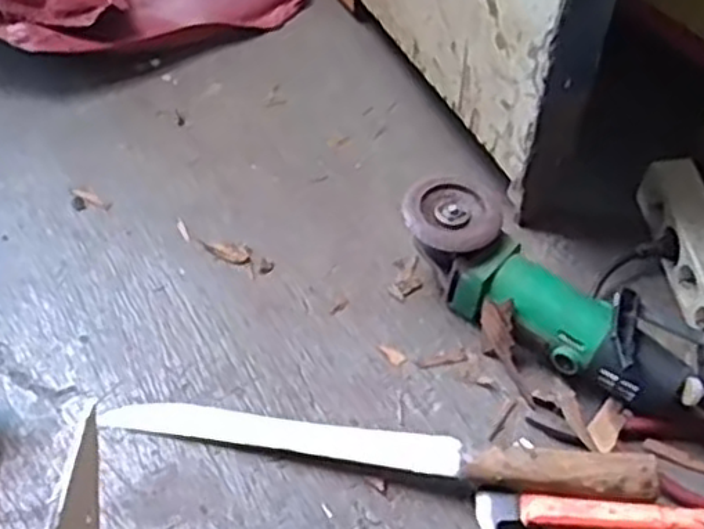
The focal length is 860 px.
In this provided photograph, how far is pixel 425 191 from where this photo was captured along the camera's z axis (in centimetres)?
75.7

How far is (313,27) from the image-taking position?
1003 millimetres

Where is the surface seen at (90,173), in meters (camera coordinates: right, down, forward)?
(-0.265, -0.092, 0.863)

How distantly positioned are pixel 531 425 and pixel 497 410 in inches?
1.21

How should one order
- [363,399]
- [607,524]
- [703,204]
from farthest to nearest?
[703,204], [363,399], [607,524]

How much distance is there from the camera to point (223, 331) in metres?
0.765

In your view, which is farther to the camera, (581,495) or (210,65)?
(210,65)

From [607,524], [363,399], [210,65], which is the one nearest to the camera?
[607,524]

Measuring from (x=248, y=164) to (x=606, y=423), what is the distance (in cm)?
42.5

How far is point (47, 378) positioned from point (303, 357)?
0.727 feet

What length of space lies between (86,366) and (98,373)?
0.044 feet

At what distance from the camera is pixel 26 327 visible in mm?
762

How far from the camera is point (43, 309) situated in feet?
2.532

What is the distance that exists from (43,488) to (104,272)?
0.212 meters

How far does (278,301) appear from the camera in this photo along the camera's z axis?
30.87 inches

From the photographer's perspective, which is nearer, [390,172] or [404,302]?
[404,302]

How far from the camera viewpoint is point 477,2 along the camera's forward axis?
0.743 metres

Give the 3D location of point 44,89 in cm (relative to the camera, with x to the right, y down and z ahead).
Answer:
(-33.6, -19.2, 92.8)

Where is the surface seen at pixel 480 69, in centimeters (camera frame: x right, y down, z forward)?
(11.6, -17.5, 78.4)

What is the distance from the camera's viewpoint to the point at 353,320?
77.3cm

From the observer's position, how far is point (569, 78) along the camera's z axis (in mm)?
712

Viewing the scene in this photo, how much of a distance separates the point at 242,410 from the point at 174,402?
58mm

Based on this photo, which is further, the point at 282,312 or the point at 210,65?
the point at 210,65
